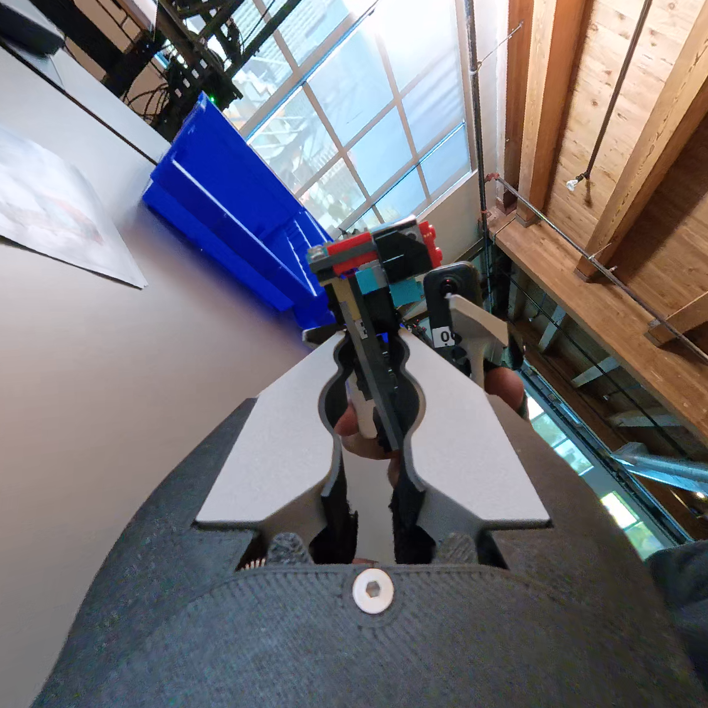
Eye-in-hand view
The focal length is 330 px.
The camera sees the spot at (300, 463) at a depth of 7.5 centimetres.
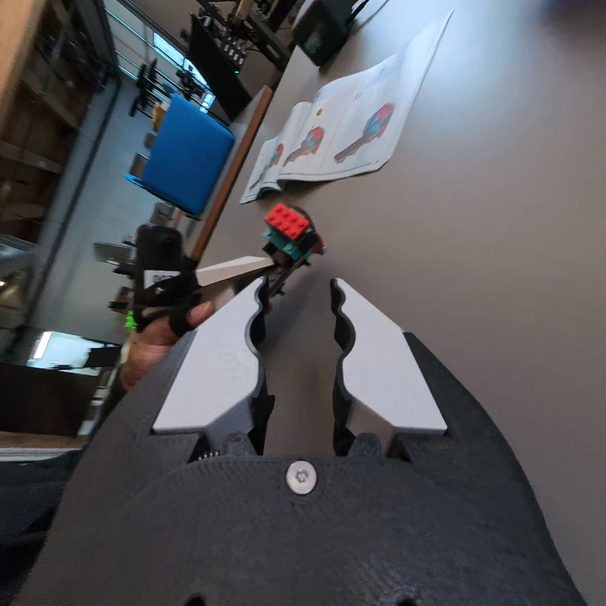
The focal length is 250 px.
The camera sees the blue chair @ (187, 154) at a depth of 107.7 centimetres.
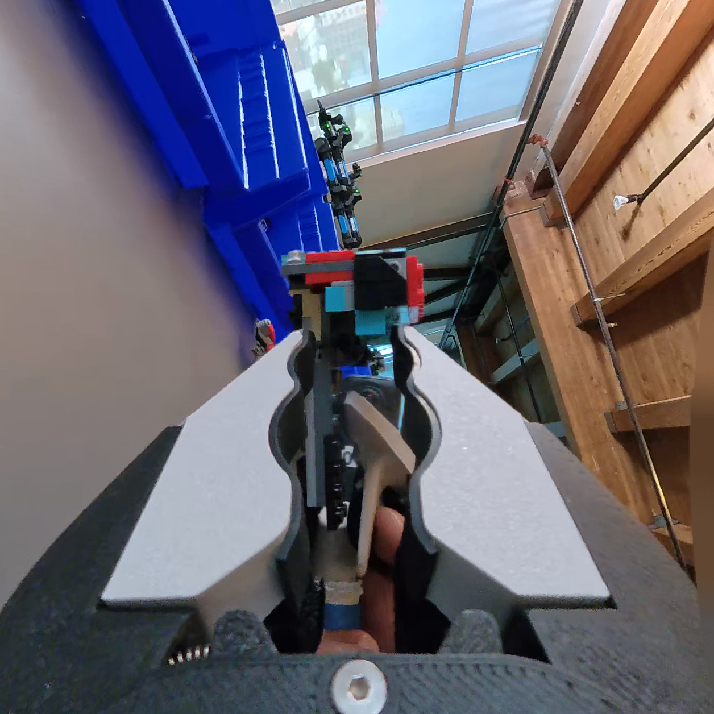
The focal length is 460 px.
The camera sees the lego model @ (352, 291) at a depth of 14.8 centimetres.
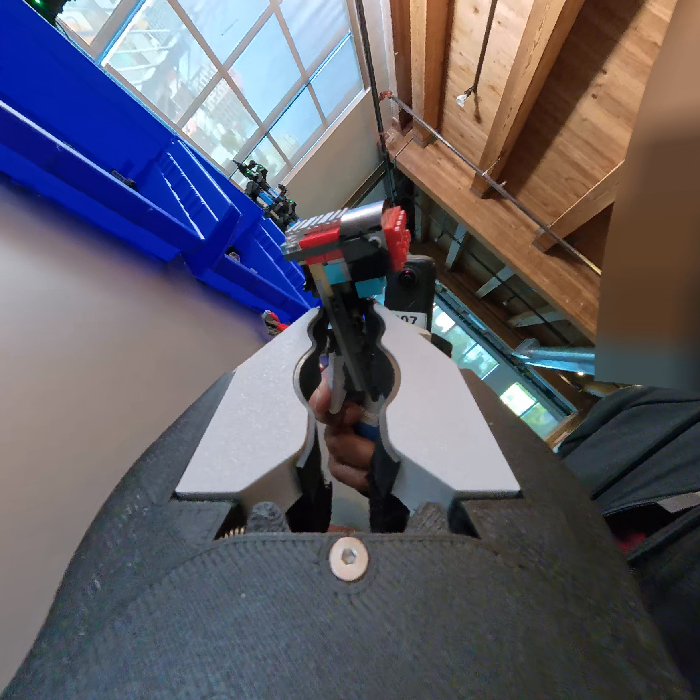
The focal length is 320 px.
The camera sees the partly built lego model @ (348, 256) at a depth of 12.0 centimetres.
